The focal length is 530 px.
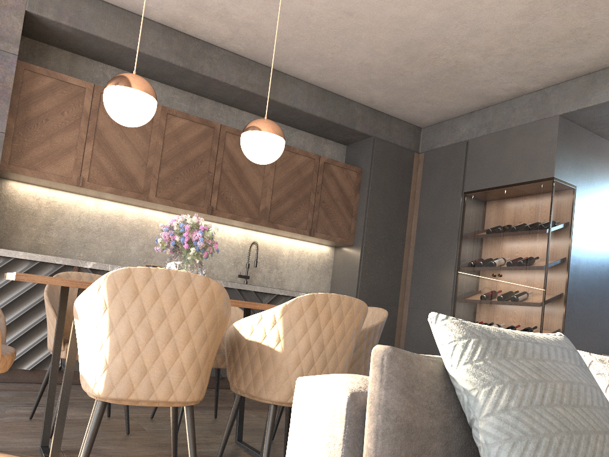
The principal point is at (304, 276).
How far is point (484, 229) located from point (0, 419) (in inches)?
170

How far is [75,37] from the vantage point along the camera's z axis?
14.0ft

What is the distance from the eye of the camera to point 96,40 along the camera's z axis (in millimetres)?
4287

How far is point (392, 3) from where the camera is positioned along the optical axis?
12.5 feet

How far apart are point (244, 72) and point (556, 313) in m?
3.57

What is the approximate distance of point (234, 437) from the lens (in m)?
2.99

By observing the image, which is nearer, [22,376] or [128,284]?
[128,284]

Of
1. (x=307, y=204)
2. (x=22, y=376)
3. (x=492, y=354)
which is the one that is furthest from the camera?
(x=307, y=204)

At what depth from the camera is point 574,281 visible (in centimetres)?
477

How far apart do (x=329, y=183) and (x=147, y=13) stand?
233 centimetres

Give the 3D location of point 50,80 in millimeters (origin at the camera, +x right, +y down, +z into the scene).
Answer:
(-2009, -1548, 4149)

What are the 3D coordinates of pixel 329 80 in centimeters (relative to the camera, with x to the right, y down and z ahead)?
(25, -193, 516)

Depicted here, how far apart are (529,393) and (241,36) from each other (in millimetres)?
4236

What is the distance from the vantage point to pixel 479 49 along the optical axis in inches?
169

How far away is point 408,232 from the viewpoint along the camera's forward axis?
5969 millimetres

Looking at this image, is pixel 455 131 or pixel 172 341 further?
pixel 455 131

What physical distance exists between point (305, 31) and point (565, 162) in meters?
2.56

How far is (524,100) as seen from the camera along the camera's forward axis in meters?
4.97

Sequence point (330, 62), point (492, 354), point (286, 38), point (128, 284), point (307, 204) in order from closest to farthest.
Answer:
point (492, 354)
point (128, 284)
point (286, 38)
point (330, 62)
point (307, 204)

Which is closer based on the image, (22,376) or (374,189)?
(22,376)

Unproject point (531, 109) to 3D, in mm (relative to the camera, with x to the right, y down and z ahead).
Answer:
(2114, -1560, 4894)

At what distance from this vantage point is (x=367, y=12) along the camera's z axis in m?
3.97

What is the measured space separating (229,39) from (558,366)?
4253mm
